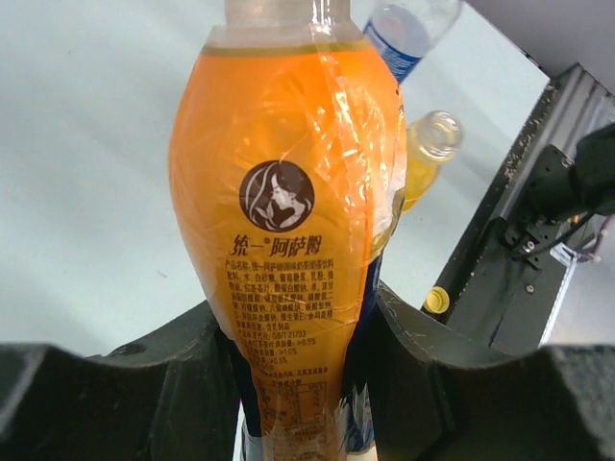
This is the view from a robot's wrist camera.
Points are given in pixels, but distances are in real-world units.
The spot at pixel (x=439, y=63) and the spot at pixel (x=542, y=263) sit about 32 cm from each other.
Weighing the spot at pixel (x=553, y=61) against the spot at pixel (x=439, y=63) for camera distance, the nearer is the spot at pixel (x=439, y=63).
The camera is separated from the spot at pixel (x=542, y=263) by 49 cm.
Seen from the camera, the spot at pixel (x=485, y=199) lies at a depth of 51 cm.
Out of the spot at pixel (x=385, y=42) and the spot at pixel (x=140, y=61), closest to the camera is the spot at pixel (x=385, y=42).
